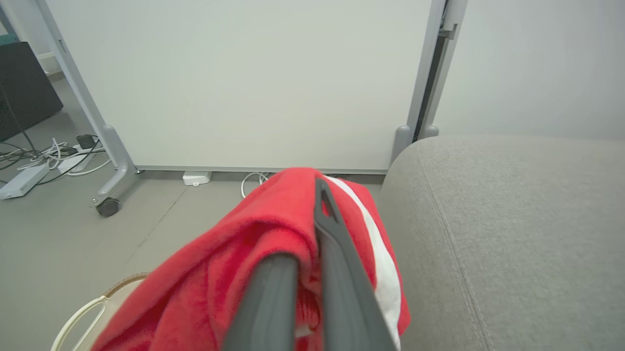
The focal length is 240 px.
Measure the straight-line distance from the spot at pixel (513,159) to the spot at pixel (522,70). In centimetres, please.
40.9
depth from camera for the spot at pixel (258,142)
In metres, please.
0.764
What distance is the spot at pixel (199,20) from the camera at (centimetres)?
56.7
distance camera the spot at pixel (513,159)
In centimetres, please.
32.9
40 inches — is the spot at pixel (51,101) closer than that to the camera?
no
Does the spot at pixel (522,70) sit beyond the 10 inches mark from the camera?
yes
